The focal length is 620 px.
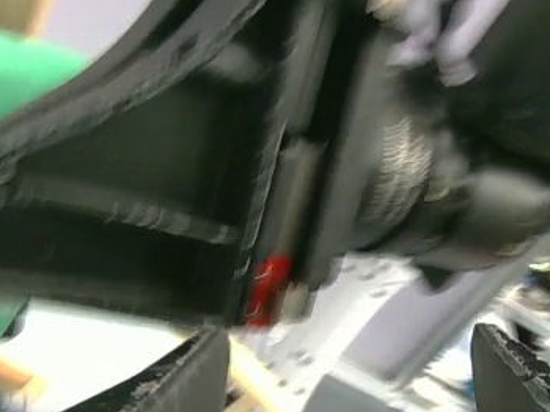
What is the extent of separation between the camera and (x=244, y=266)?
0.158m

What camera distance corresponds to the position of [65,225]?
0.489 ft

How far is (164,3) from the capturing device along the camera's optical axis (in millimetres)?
179

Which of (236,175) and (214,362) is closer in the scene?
(214,362)

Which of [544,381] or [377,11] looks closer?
[544,381]

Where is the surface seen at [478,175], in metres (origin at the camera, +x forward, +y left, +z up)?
(0.206, -0.070, 0.011)

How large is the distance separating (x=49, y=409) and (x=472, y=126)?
55.5cm

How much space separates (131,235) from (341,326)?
1.238 feet

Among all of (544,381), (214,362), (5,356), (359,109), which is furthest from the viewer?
(5,356)

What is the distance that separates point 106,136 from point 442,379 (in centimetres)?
93.3

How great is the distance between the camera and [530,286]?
1.414 metres

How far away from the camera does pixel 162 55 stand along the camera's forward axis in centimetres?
15.3

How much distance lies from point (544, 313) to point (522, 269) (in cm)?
67.7

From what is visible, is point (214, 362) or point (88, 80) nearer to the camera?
point (214, 362)

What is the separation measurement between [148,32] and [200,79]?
2.8 centimetres

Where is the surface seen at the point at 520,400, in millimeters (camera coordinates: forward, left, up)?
(100, -43, -34)

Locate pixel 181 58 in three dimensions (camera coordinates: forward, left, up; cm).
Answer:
(15.0, 2.1, 3.4)

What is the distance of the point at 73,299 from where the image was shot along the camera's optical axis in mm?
148

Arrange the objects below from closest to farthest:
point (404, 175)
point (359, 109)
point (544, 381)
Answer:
point (544, 381) < point (359, 109) < point (404, 175)

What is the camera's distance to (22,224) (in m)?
0.145

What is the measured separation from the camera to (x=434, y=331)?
2.785 ft

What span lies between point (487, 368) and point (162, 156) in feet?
0.302

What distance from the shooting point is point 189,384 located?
0.117 metres
